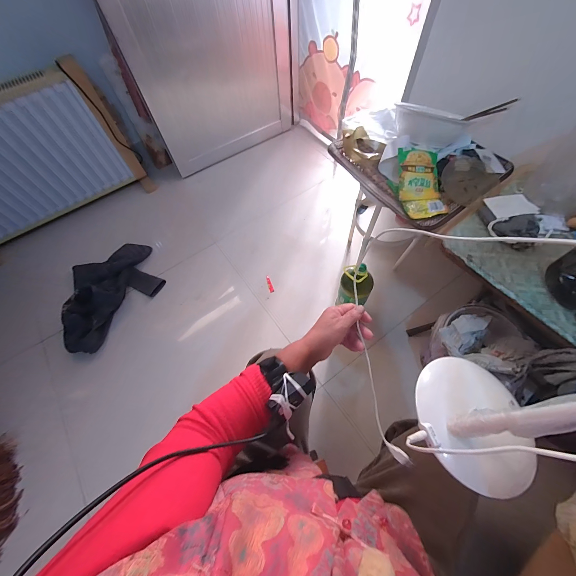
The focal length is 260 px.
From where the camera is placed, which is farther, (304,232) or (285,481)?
(304,232)

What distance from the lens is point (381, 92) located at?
1.185m

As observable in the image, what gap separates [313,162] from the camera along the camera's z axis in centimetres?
184.8

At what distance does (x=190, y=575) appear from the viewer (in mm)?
178

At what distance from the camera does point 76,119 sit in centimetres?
119.1

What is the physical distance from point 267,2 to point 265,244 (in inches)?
41.13

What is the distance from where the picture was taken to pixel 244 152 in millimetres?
1698

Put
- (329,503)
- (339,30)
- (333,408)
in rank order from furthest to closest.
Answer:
(339,30), (333,408), (329,503)

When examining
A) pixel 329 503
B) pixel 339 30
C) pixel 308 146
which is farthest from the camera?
pixel 308 146

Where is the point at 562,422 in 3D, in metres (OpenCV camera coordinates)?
(0.215, 0.105, 0.206)

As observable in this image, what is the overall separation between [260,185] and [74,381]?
1.550 meters

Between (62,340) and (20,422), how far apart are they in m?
0.336

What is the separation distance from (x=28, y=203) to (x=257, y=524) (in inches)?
66.46

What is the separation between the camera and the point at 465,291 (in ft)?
3.156

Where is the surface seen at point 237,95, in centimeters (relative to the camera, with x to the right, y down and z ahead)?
(-26.9, -102.8, 140.8)

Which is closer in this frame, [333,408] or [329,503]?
[329,503]

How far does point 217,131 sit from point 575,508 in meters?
1.929

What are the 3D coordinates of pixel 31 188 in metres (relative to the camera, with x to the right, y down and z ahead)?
(-1.216, -0.470, 1.249)

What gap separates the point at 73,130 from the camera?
4.008 ft

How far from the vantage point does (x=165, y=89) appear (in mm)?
1195

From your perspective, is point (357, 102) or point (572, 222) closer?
point (572, 222)

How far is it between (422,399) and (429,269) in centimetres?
86.9

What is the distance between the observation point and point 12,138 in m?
1.133
